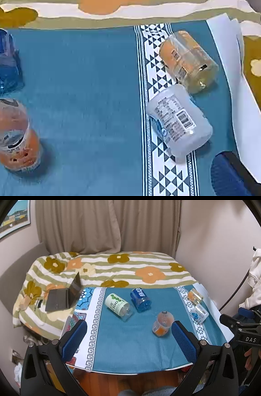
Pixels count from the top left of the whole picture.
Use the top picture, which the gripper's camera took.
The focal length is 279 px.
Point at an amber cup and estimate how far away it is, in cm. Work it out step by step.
Pixel: (189, 60)
Edge pixels: (171, 77), (203, 49)
Size in pixels = sqrt((203 - 171)**2 + (77 - 49)**2) = 43 px
True size ~ 6.1 cm
Distance from the camera = focal length * true size / size in pixels = 279 * 6.1 / 43 = 39.6 cm
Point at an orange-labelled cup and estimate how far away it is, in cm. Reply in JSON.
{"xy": [11, 135], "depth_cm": 27.9}
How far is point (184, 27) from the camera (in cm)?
49.7
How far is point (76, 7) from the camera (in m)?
0.830
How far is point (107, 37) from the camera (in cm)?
47.7
